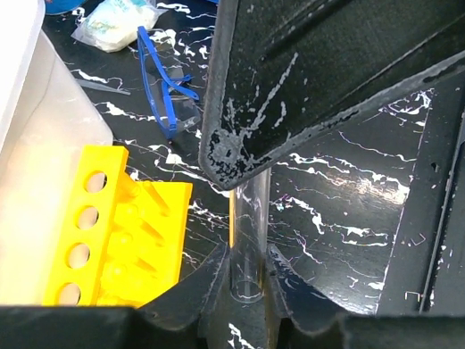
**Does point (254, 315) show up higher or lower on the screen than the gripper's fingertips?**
Lower.

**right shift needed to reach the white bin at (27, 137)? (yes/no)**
No.

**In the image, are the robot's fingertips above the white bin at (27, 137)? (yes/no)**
No.

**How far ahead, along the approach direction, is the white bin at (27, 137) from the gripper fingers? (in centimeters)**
12.4

